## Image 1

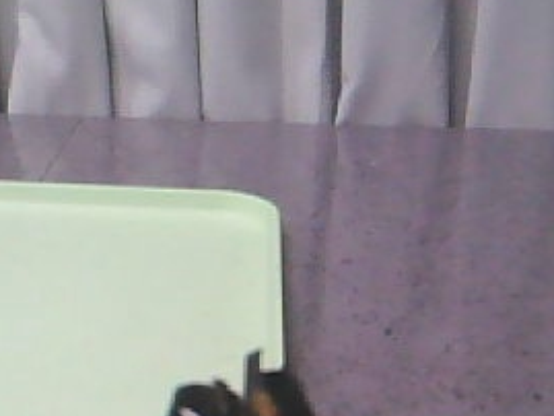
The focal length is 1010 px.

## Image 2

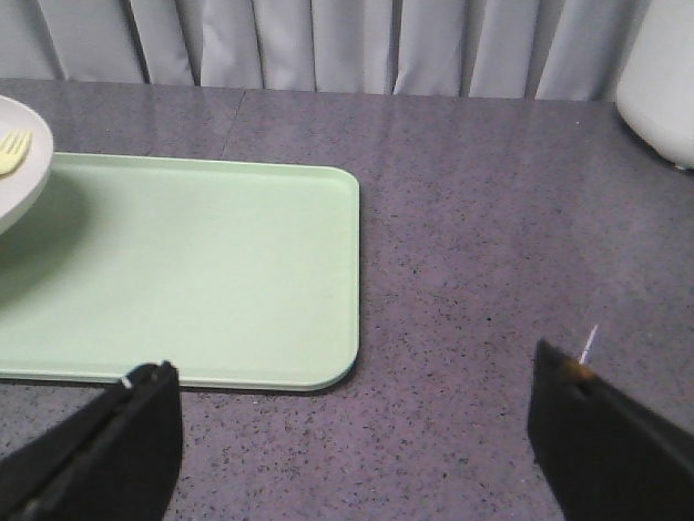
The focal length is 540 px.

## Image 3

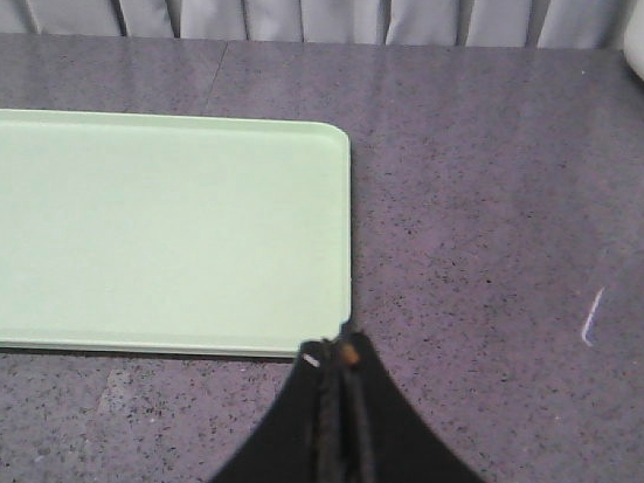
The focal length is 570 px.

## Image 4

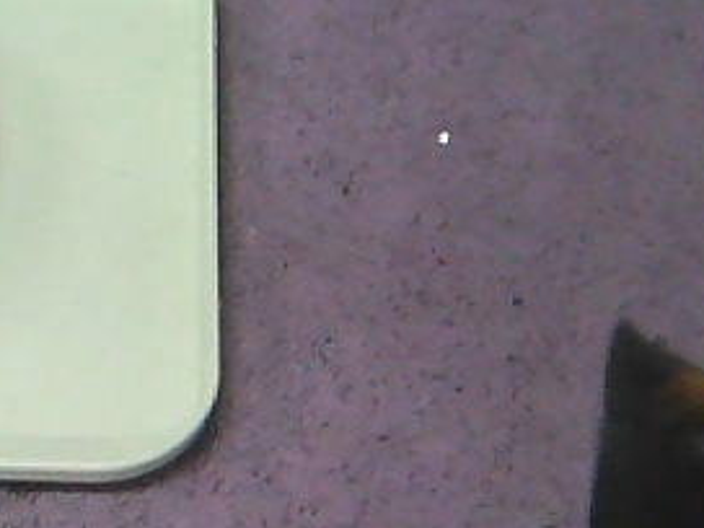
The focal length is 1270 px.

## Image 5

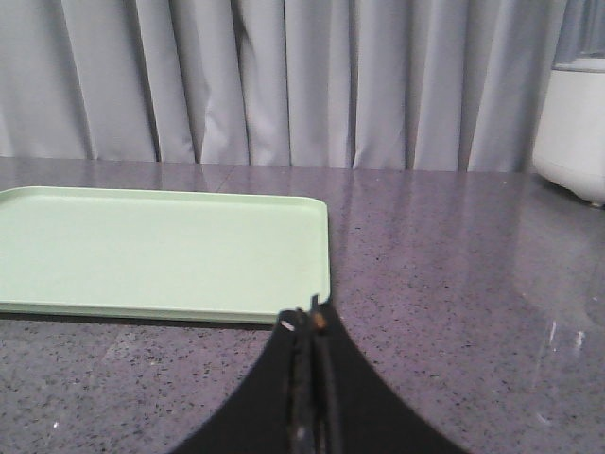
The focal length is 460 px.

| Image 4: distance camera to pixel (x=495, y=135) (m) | 0.477 |
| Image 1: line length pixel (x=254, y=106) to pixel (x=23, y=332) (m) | 0.382 |
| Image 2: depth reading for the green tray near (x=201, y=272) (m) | 0.416 |
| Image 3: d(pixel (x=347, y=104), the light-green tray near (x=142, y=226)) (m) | 0.257 |
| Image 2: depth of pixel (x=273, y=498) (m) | 0.289 |
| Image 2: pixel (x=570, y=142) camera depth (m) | 0.617 |
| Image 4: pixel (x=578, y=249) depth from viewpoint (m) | 0.441 |
